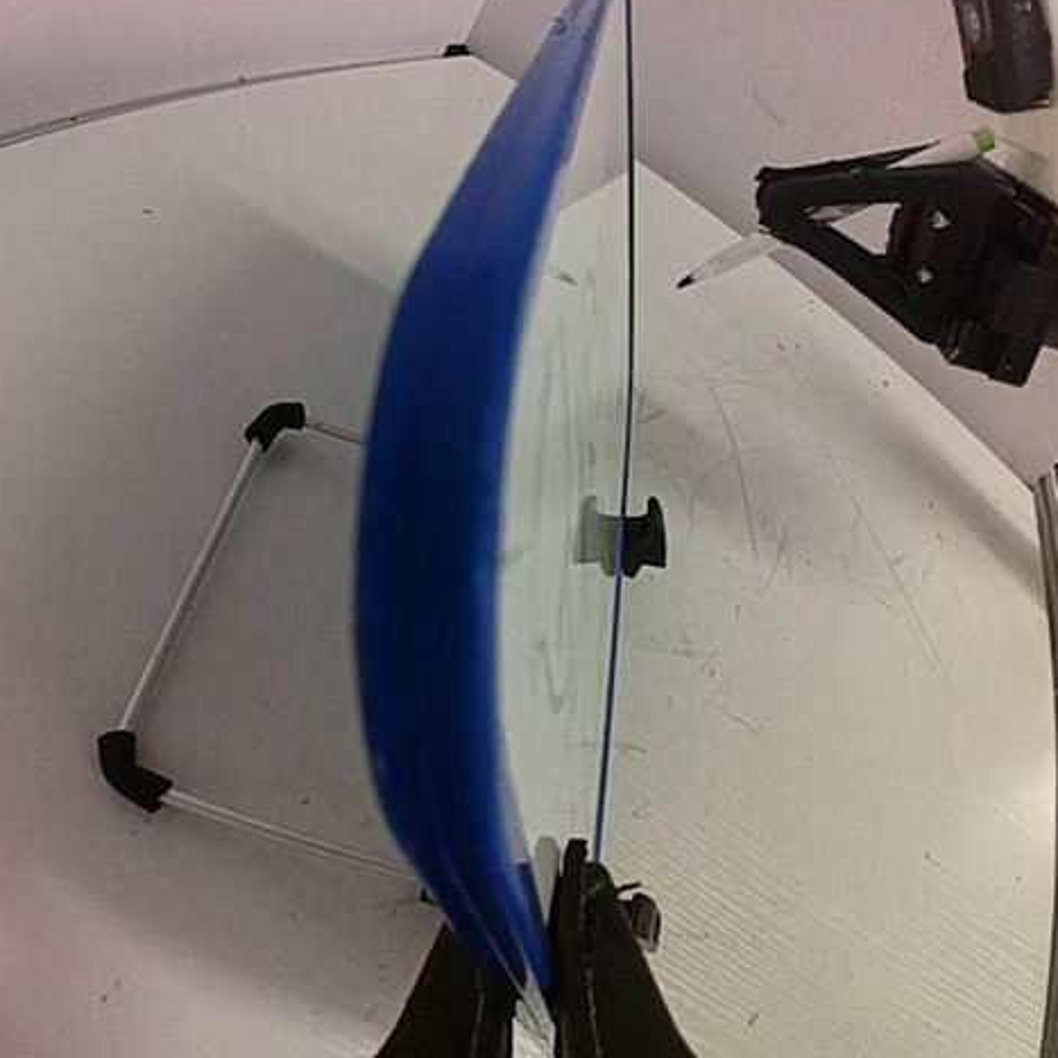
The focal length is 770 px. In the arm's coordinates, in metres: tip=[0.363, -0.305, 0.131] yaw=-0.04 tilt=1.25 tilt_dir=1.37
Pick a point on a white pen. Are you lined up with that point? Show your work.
White pen: at (975, 141)
Where the gripper would land if it went straight down: (345, 986)
Error right in the image ~ 0.129 m
Error up in the image ~ 0.223 m
Image right, in the arm's axes = (cos(yaw), sin(yaw)) = (cos(-0.04), sin(-0.04)) = (0.999, -0.040)
Image up, in the arm's axes = (-sin(yaw), cos(yaw)) = (0.040, 0.999)
Move = error right * image right + error up * image up = 0.129 * (0.999, -0.040) + 0.223 * (0.040, 0.999) = (0.138, 0.218) m
Target = tip + move = (0.363, -0.305) + (0.138, 0.218) = (0.501, -0.087) m
Distance to move = sqrt(0.138**2 + 0.218**2) = 0.258 m
Lined up (within 0.02 m)? 0.258 >= 0.02, so no
